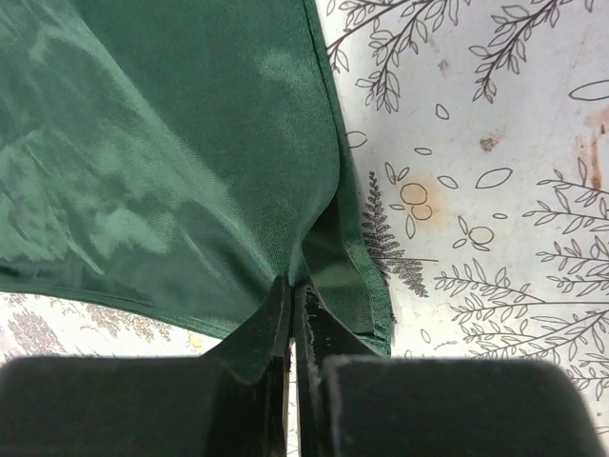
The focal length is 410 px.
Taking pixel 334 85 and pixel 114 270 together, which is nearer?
pixel 334 85

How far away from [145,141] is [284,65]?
0.088 meters

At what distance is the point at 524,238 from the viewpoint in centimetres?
12.1

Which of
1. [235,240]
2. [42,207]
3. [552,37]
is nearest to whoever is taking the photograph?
[552,37]

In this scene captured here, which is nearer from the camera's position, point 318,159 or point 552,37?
point 552,37

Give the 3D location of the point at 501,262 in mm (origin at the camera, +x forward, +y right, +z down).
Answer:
(128, 61, 11)

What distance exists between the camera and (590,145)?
103mm

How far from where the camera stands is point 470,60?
4.31 inches

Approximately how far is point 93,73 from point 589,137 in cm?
19.9

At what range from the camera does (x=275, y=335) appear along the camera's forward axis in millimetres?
89

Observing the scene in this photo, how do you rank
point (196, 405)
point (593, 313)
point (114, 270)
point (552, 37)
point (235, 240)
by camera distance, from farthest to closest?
1. point (114, 270)
2. point (235, 240)
3. point (593, 313)
4. point (552, 37)
5. point (196, 405)

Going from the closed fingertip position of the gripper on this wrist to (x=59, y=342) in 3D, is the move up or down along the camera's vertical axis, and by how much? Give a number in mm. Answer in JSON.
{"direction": "down", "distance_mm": 96}

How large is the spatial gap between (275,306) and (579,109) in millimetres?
90

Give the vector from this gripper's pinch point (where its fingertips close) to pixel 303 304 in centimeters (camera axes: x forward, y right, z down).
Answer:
(-3.9, 0.3, 0.0)

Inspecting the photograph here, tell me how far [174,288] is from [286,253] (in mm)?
98

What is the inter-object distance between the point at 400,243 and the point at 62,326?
0.365 m

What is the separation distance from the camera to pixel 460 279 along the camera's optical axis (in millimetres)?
139

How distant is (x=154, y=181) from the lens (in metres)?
0.202

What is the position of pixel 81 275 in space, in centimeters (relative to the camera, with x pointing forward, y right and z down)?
(29.4, -16.2, 3.4)

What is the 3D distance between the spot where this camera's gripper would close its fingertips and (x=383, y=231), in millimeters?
37

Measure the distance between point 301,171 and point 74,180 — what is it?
0.541 feet

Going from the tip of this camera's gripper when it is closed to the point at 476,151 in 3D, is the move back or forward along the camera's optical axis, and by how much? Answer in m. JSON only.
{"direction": "back", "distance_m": 0.031}

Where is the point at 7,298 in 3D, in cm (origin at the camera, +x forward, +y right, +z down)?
(44.4, -33.0, 7.8)

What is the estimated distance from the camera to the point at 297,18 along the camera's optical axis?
13.0cm

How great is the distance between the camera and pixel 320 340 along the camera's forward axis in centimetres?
8.6

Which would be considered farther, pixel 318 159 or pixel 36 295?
pixel 36 295

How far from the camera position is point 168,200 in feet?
0.663
